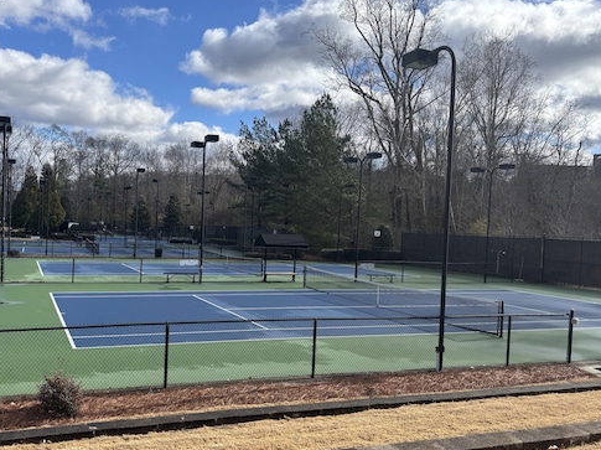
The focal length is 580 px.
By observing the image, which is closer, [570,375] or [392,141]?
[570,375]

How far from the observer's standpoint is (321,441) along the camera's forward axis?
6.02 meters

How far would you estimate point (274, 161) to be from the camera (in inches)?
2118

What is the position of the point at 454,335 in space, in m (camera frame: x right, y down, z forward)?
(4.09, 2.95, 15.58)

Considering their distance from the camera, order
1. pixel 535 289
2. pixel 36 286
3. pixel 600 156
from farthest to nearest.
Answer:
pixel 600 156, pixel 535 289, pixel 36 286

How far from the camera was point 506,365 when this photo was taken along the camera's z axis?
466 inches

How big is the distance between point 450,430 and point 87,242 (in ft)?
136

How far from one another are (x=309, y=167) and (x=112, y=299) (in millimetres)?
31669

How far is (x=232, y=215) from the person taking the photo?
74.6m

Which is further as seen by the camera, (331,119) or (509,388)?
(331,119)

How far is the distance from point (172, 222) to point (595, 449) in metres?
66.9

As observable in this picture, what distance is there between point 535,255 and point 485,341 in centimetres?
2152

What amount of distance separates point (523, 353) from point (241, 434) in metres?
9.22

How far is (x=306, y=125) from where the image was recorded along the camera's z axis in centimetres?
5167

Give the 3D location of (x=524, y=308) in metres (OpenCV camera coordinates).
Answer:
(8.57, 3.19, 22.55)

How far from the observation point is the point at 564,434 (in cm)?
595

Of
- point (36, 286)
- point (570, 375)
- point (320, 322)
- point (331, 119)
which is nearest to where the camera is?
point (570, 375)

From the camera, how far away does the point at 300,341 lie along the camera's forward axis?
1397 cm

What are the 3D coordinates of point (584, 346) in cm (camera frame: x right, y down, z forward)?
(703, 302, 1468)

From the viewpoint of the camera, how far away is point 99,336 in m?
13.5

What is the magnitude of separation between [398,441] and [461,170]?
52385 mm

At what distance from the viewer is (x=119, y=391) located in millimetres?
8855

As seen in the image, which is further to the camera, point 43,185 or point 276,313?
point 43,185
